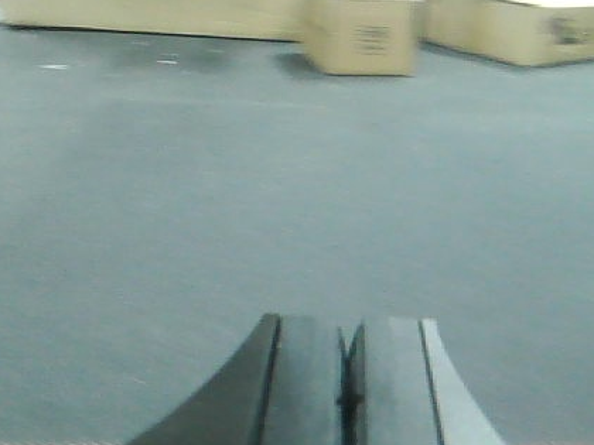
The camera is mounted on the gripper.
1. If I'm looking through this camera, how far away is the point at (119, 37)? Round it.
Looks like 105 centimeters.
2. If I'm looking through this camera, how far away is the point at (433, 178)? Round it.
Looks like 57 centimeters.
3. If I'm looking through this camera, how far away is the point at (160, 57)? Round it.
Looks like 93 centimeters.
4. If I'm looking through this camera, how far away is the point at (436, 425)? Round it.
Looks like 9 centimeters.
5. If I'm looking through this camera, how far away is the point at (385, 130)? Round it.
Looks like 69 centimeters.
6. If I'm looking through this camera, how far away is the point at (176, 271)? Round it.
Looks like 42 centimeters.
